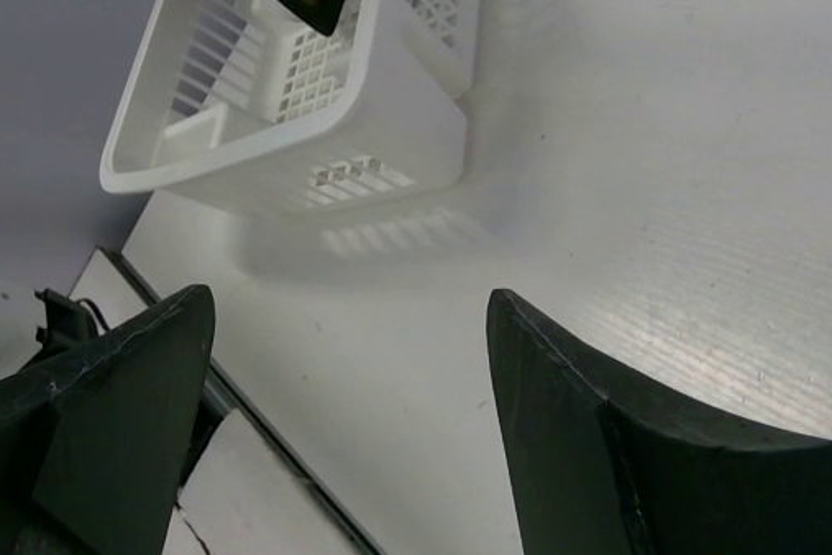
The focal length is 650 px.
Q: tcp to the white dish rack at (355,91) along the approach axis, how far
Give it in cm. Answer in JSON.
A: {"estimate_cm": 19.4}
